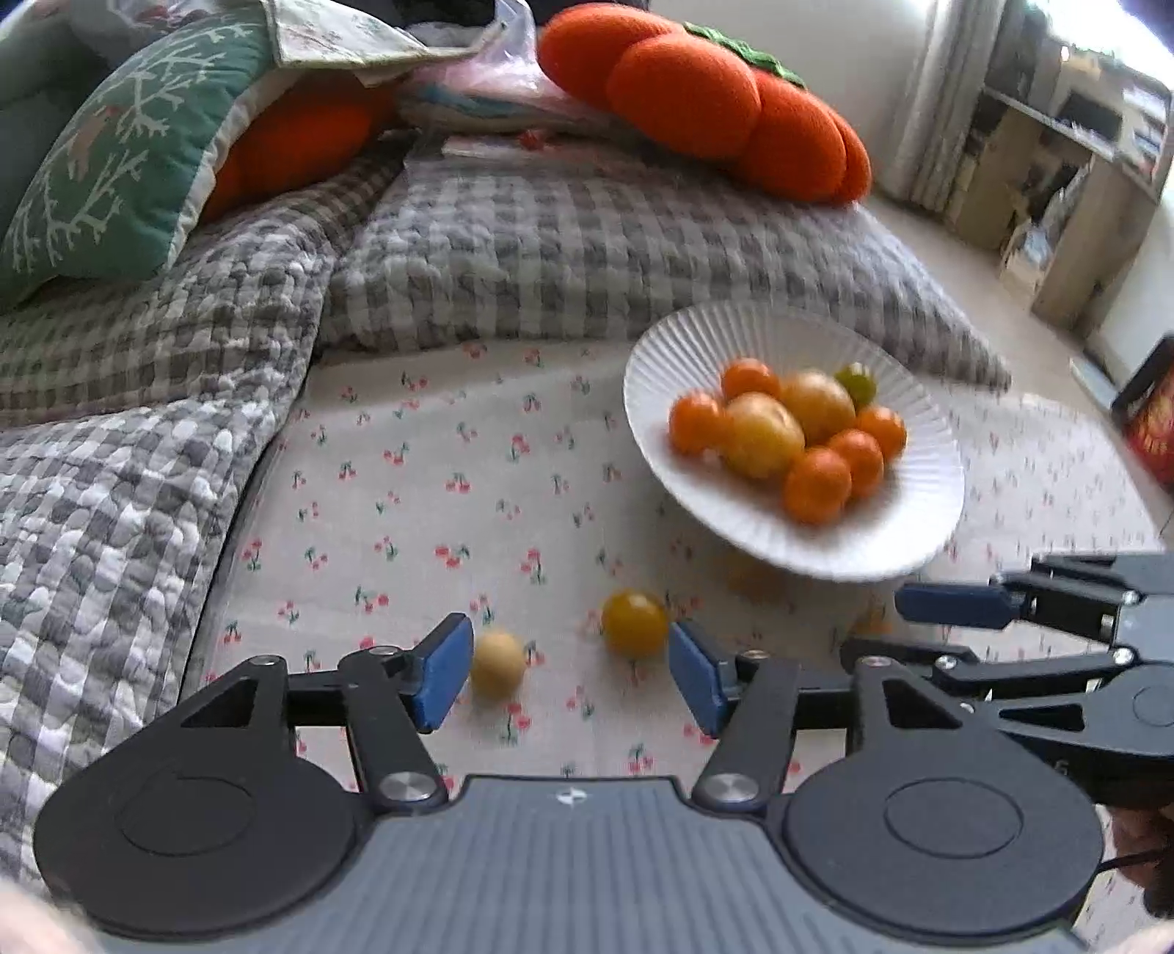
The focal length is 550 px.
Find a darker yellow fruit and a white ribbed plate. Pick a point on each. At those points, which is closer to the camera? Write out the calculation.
Darker yellow fruit: pixel (635, 622), depth ≈ 23.0 cm
White ribbed plate: pixel (661, 353), depth ≈ 31.2 cm
Comparison: 23.0 < 31.2
Closer to the camera: darker yellow fruit
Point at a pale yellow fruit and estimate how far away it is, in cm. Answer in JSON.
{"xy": [500, 663], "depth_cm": 21.8}
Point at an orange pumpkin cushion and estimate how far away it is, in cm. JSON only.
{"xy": [705, 96], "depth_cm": 33.6}
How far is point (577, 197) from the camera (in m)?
0.379
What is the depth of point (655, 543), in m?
0.279
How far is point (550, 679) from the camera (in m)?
0.234
